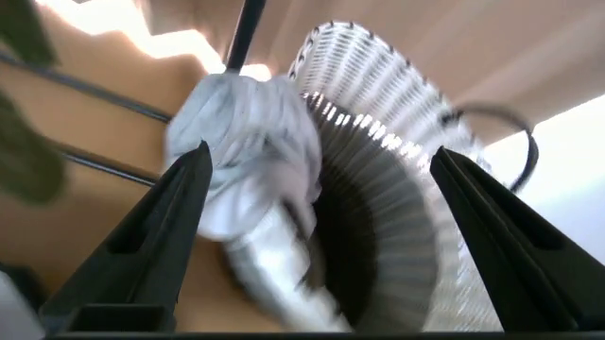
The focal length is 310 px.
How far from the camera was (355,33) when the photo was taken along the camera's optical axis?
16.81 inches

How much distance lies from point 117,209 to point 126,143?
0.458 feet

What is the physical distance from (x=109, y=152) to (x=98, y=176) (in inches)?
2.08

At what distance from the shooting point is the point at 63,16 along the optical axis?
0.65 m

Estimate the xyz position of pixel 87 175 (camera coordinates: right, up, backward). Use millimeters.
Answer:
(-430, -10, -608)

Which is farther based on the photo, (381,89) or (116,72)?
(116,72)

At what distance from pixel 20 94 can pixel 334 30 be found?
0.62m

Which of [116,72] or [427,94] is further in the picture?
[116,72]

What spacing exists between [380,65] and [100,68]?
590mm

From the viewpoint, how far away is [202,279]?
2.154 feet

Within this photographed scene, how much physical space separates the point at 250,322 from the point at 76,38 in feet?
2.37

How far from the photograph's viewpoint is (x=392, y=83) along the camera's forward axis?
45.7cm

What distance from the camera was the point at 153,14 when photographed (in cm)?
71.5

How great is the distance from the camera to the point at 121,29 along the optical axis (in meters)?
0.69

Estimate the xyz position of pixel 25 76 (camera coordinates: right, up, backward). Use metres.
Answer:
(-0.549, 0.186, -0.599)

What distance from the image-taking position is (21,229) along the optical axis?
21.83 inches

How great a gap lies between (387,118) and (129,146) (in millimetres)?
530

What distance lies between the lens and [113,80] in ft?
2.17

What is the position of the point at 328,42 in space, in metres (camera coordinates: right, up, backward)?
(0.039, 0.184, -0.442)

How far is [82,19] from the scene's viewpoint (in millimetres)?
664

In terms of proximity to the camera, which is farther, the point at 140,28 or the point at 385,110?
the point at 140,28
